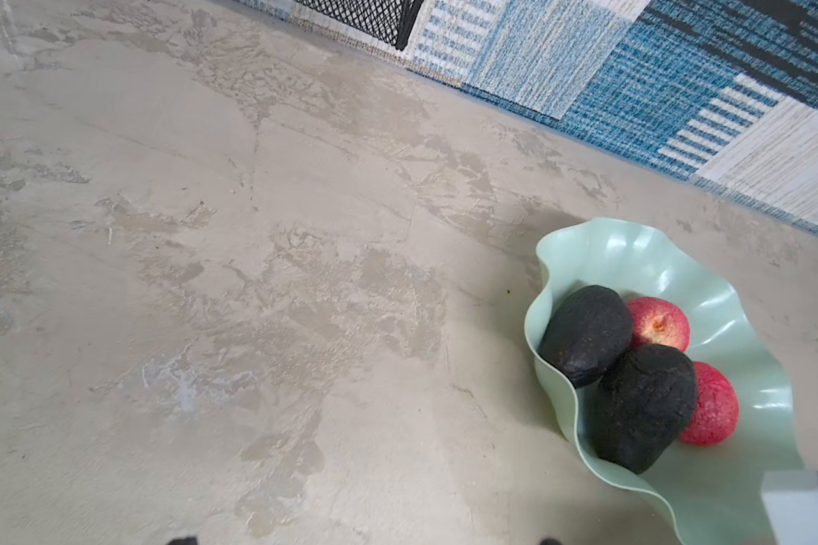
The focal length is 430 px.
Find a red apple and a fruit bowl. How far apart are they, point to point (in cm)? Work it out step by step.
Red apple: at (713, 424), depth ≈ 30.3 cm
Fruit bowl: at (700, 485), depth ≈ 32.1 cm
Offset in the image plane ≈ 4.7 cm
Depth offset = 32.1 - 30.3 = 1.8 cm
Distance = √(offset in the image plane² + depth offset²) = √(4.7² + 1.8²) = 5.0 cm
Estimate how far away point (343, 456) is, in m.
0.269
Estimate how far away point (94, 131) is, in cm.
31.2
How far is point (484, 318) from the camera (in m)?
0.351
